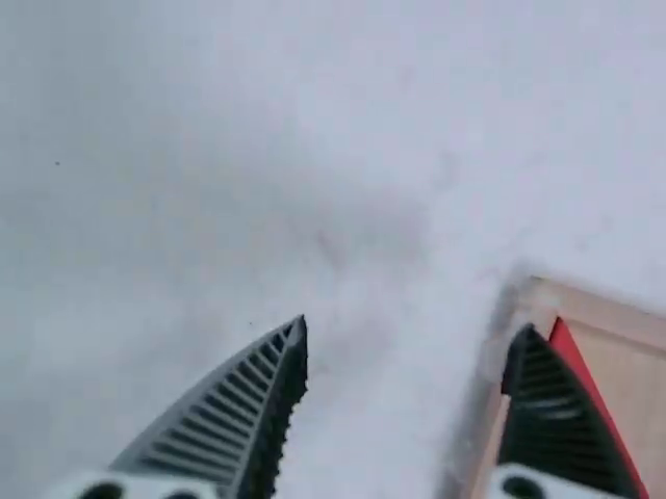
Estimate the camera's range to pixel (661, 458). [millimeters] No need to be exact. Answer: 158
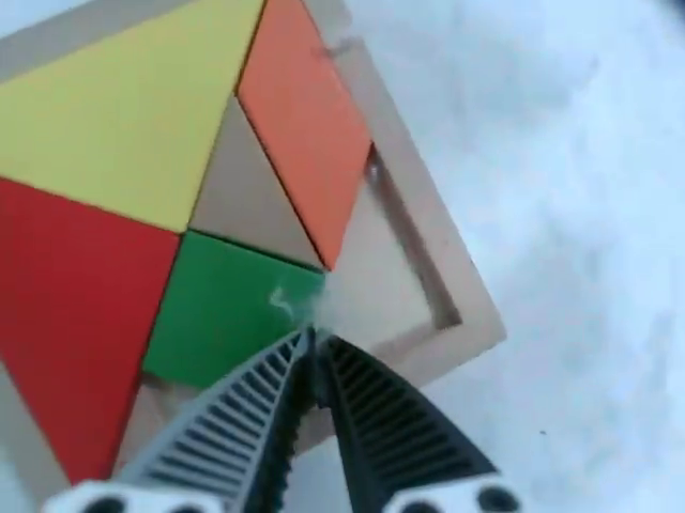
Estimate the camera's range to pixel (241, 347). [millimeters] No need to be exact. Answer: 115
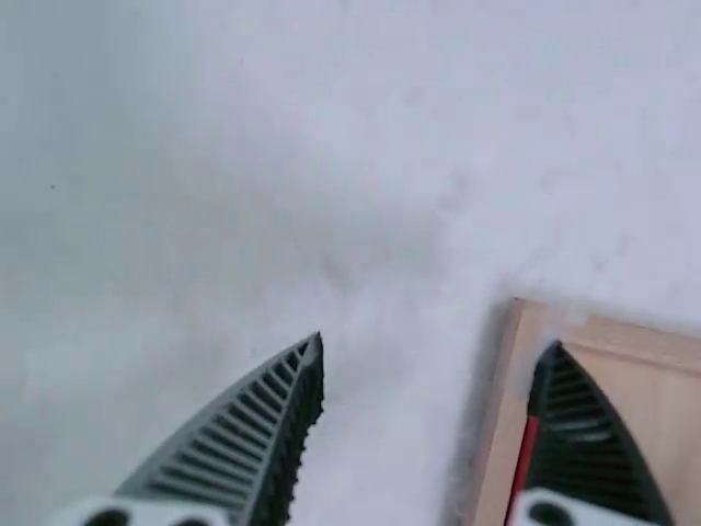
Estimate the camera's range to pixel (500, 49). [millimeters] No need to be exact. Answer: 153
